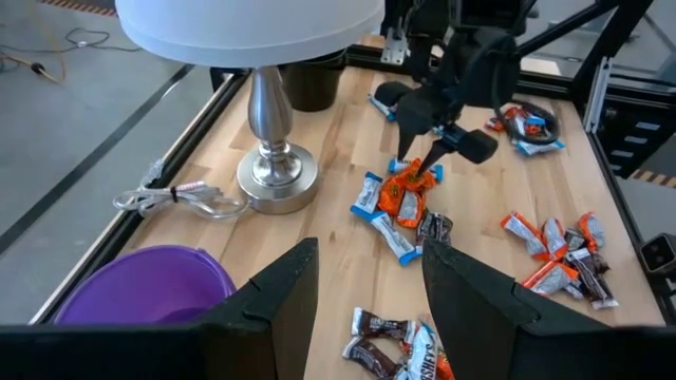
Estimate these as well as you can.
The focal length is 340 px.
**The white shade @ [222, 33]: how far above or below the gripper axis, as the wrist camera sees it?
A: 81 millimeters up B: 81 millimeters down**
A: 81 millimeters up

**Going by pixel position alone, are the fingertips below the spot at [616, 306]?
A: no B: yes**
A: no

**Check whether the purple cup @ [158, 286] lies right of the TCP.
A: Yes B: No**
B: No

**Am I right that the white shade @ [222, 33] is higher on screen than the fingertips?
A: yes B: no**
A: yes

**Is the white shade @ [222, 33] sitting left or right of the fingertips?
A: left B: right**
A: left

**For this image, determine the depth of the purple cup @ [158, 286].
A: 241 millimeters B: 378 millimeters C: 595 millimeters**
B: 378 millimeters

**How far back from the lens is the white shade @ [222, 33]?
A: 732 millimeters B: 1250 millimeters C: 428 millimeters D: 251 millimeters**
D: 251 millimeters

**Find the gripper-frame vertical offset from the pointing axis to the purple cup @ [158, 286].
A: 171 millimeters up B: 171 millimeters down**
B: 171 millimeters down

